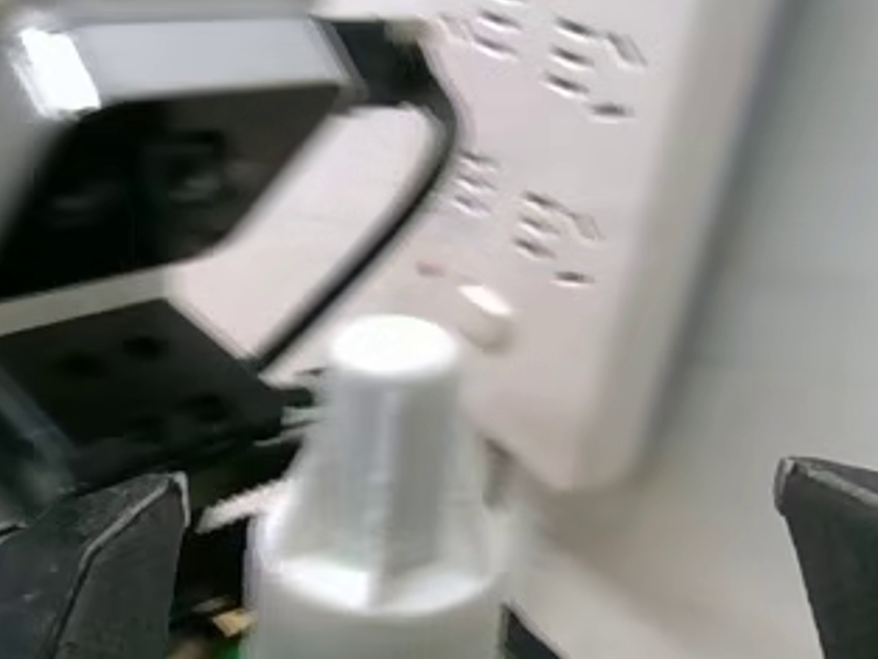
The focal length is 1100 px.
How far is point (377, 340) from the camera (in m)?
0.106
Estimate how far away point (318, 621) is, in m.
0.115
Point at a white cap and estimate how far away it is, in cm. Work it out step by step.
Position in the image: (377, 553)
Edge pixels: (256, 531), (500, 542)
Apparent size = sqrt((500 - 256)^2 + (542 - 531)^2) = 244 px
Actual size ≈ 2.7 cm
Depth = focal length * actual size / apparent size = 1100 * 2.7 / 244 = 12.2 cm
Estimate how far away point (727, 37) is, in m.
0.239
